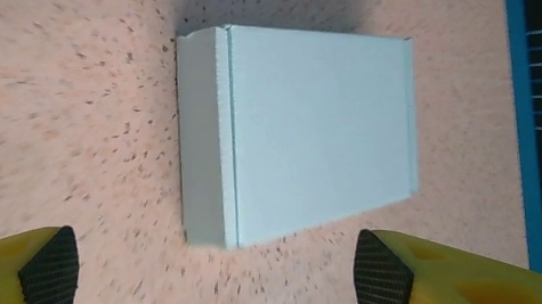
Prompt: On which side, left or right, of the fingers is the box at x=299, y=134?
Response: Right, that's it.

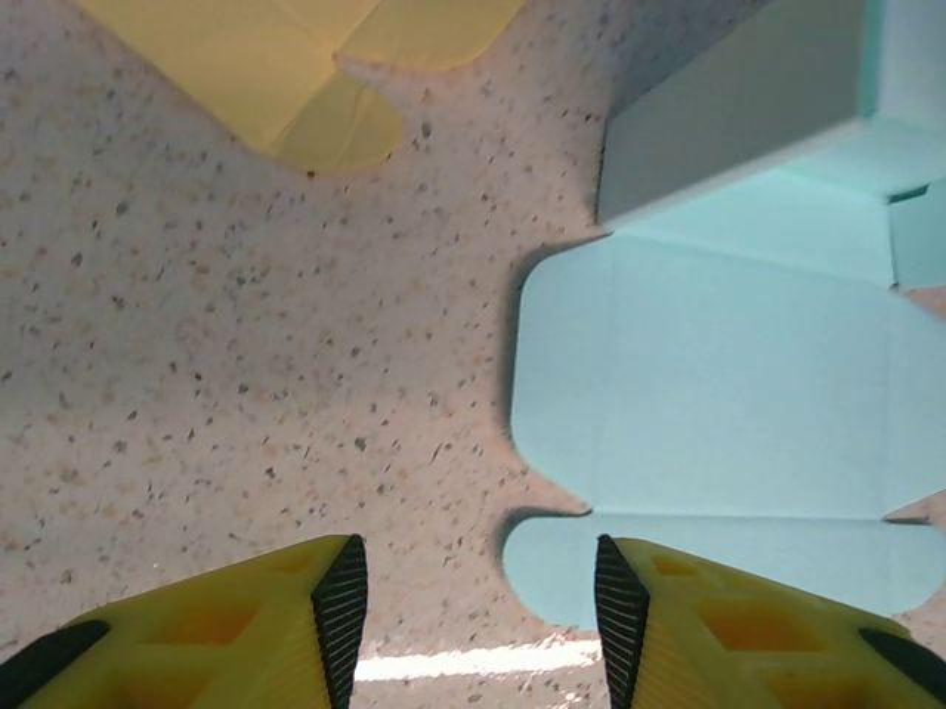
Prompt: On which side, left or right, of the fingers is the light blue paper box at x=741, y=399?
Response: Right, that's it.

